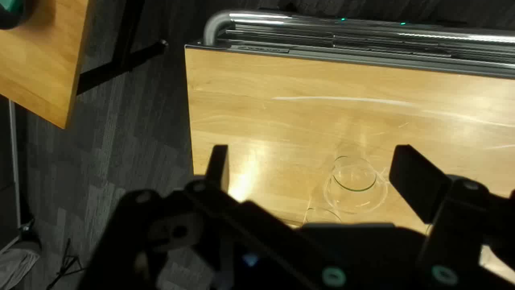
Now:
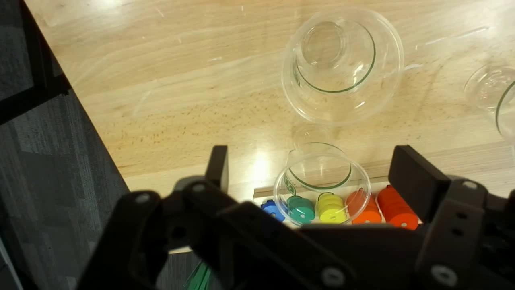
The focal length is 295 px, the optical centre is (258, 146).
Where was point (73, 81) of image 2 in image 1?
[191, 120]
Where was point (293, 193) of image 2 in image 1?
hidden
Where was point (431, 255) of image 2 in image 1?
on the gripper
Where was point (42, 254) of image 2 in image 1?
[44, 181]
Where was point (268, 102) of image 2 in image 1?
[307, 172]
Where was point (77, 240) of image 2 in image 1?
[81, 180]
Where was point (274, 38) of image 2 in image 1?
[324, 142]
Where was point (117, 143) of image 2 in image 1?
[202, 161]
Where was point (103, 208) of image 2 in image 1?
[114, 161]
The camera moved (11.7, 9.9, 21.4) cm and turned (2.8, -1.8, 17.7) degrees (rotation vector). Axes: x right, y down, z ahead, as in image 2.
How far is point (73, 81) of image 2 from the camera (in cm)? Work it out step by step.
Match in image 1: (191, 120)
Lens distortion: small
With the camera's turn undone = (191, 120) rotated by (-2.8, 1.8, -17.7) degrees = (198, 154)
Disparity in x = 198 - 73 = 125 px
Pixels from centre = 198 - 258 = -60 px
Depth = (focal length * move right - pixels from centre * move ahead) / disparity = (295 * 11.7 - (-60) * 21.4) / 125 = (3451.5 - (-1284)) / 125 = 4735.5 / 125 = 37.9 cm
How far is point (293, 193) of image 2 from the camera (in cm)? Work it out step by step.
Match in image 1: hidden, so can't triangulate
Depth ~ 41.8 cm
